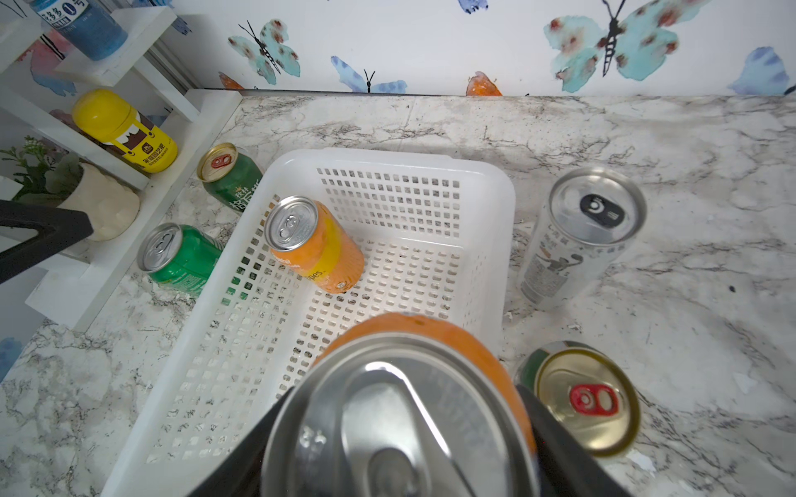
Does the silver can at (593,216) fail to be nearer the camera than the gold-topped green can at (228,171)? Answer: No
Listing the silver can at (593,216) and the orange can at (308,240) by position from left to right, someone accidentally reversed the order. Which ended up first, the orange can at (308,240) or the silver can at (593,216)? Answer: The silver can
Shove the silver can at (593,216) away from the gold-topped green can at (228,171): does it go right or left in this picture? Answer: Right
